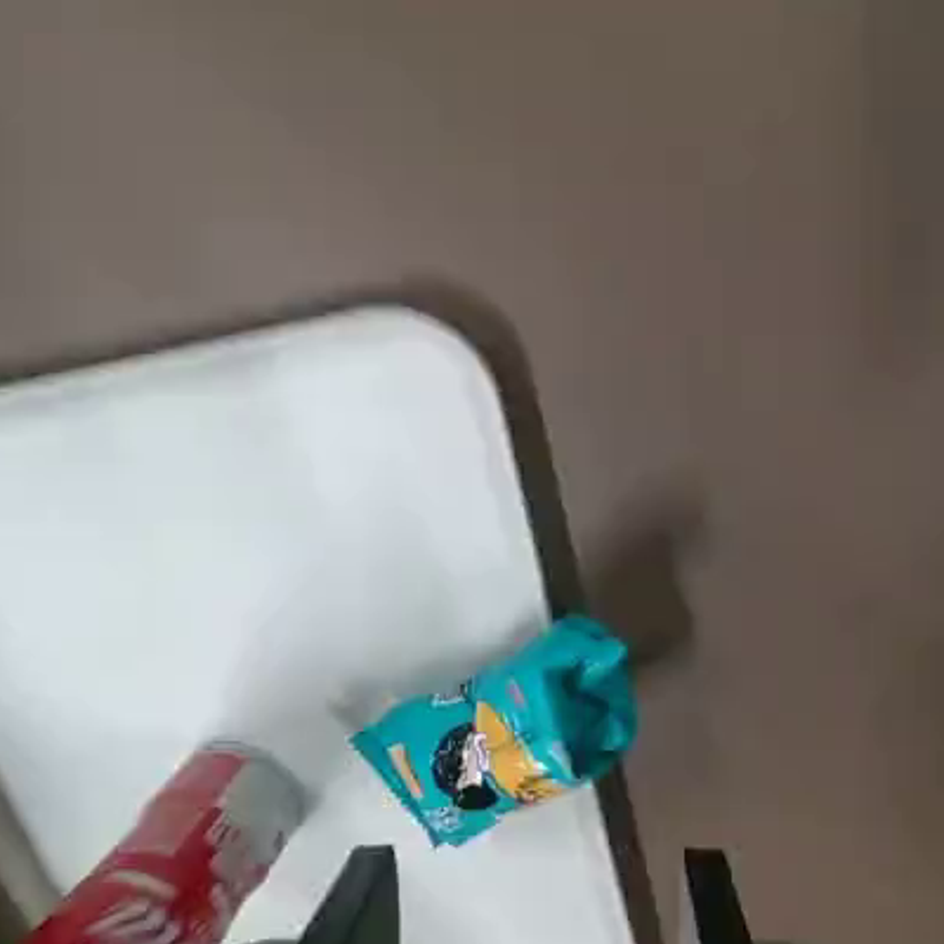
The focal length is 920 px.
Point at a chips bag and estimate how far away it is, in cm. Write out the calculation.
Position in the image: (494, 742)
Opposite edges: (478, 672), (543, 801)
Size in pixels = √((543 - 478)² + (801 - 672)²) = 144 px
True size ≈ 4.6 cm
Depth = focal length · true size / size in pixels = 920 · 4.6 / 144 = 29.4 cm
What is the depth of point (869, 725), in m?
0.330
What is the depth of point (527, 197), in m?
0.276
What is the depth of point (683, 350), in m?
0.287
